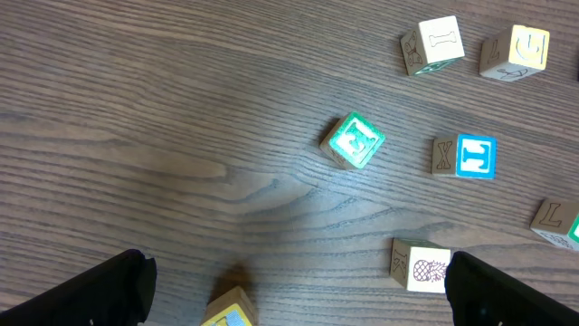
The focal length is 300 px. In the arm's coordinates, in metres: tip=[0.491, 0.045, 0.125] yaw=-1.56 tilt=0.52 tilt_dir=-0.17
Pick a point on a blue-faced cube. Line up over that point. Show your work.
Blue-faced cube: pixel (463, 152)
Where the gripper would land: (270, 218)
Offset right in the image ~ 0.136 m
Offset up in the image ~ 0.051 m
Image right, in the arm's axes = (cos(yaw), sin(yaw)) = (cos(-1.56), sin(-1.56)) = (0.011, -1.000)
Image up, in the arm's axes = (-sin(yaw), cos(yaw)) = (1.000, 0.011)
Move = offset right * image right + offset up * image up = 0.136 * (0.011, -1.000) + 0.051 * (1.000, 0.011) = (0.052, -0.135) m
Target = tip + move = (0.491, 0.045) + (0.052, -0.135) = (0.543, -0.090) m
Distance to move = sqrt(0.052**2 + (-0.135)**2) = 0.145 m
Lined up already (within 0.02 m)? 0.145 >= 0.02, so no
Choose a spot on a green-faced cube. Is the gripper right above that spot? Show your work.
Green-faced cube: pixel (355, 139)
Where the gripper would land: (270, 218)
Offset right in the image ~ 0.055 m
Offset up in the image ~ 0.056 m
Image right, in the arm's axes = (cos(yaw), sin(yaw)) = (cos(-1.56), sin(-1.56)) = (0.011, -1.000)
Image up, in the arm's axes = (-sin(yaw), cos(yaw)) = (1.000, 0.011)
Move = offset right * image right + offset up * image up = 0.055 * (0.011, -1.000) + 0.056 * (1.000, 0.011) = (0.057, -0.054) m
Target = tip + move = (0.491, 0.045) + (0.057, -0.054) = (0.548, -0.009) m
Distance to move = sqrt(0.057**2 + (-0.054)**2) = 0.079 m
Lined up (within 0.02 m)? 0.079 >= 0.02, so no
